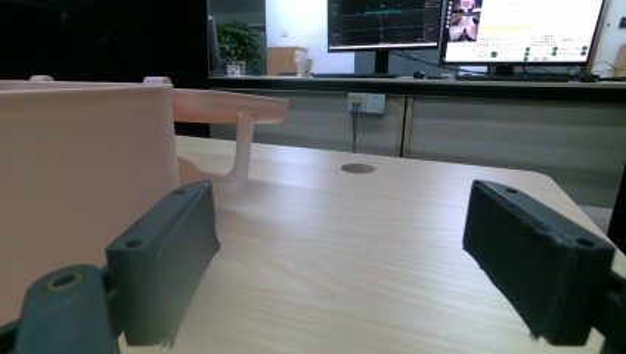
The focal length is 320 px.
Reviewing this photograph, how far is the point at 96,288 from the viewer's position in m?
0.058

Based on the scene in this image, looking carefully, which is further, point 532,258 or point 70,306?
point 532,258

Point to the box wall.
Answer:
[81, 162]

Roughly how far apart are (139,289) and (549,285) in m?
0.087

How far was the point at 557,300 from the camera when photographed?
0.068 meters

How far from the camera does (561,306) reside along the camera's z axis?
67mm

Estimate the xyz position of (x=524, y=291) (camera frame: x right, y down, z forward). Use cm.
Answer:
(5.1, 2.8, 7.7)

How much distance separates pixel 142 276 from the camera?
0.210 feet

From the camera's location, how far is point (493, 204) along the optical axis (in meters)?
0.087

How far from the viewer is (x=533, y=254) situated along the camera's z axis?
7.4cm

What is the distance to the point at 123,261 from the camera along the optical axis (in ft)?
0.205

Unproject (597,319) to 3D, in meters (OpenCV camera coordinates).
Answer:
(0.059, 0.030, 0.066)

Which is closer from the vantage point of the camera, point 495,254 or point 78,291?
point 78,291

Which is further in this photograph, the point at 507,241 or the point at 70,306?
the point at 507,241

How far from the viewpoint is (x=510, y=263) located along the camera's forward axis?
0.081 metres

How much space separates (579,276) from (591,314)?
0.010 meters

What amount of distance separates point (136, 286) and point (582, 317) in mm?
93
